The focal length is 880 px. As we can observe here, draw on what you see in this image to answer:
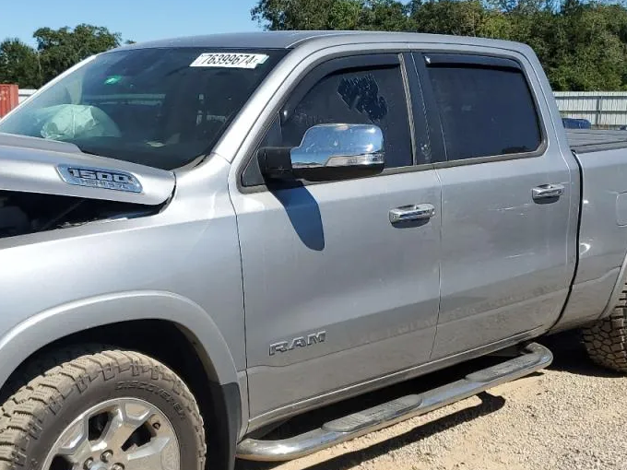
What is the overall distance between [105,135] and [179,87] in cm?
37

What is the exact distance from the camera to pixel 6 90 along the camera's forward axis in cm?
3083

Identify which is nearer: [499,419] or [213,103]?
[213,103]

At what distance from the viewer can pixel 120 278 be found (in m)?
2.80

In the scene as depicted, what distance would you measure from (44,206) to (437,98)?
1.99m

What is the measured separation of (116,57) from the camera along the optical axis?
13.8 ft

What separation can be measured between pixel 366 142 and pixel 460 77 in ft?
4.28

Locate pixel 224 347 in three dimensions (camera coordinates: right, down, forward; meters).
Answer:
(-0.32, 0.40, 3.12)

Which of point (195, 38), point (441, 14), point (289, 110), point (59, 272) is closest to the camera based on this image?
point (59, 272)

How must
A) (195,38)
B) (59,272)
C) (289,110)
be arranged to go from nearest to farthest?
(59,272) < (289,110) < (195,38)

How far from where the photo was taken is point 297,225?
334cm

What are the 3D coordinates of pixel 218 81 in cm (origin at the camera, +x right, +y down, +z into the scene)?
(-39, -62, 361)

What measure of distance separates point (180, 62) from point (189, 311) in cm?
135

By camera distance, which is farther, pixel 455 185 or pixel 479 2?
pixel 479 2

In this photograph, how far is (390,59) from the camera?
398 centimetres

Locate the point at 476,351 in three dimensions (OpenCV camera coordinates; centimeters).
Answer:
(79, 57, 436)

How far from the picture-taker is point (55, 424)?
8.63ft

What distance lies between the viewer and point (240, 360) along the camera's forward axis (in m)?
3.20

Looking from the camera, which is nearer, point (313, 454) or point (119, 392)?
point (119, 392)

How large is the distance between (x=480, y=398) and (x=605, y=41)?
45343mm

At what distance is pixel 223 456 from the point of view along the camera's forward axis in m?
3.26

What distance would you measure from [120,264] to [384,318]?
1.31 metres

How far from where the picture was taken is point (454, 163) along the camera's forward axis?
410cm
